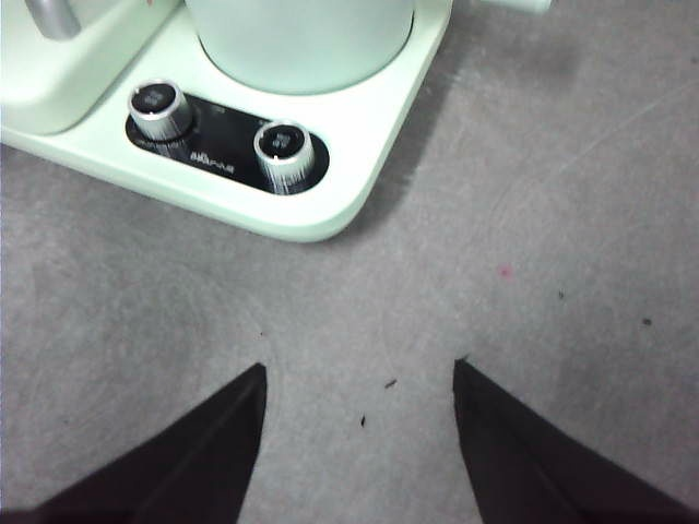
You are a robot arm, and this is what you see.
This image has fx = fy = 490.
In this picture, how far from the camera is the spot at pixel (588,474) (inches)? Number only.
2.9
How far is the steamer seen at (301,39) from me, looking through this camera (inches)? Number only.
11.4
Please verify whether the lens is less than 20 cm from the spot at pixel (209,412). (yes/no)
Yes
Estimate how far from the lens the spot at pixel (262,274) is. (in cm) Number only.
33.1
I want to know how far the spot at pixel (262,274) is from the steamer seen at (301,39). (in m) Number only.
0.148
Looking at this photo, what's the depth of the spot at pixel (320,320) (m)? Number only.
0.316
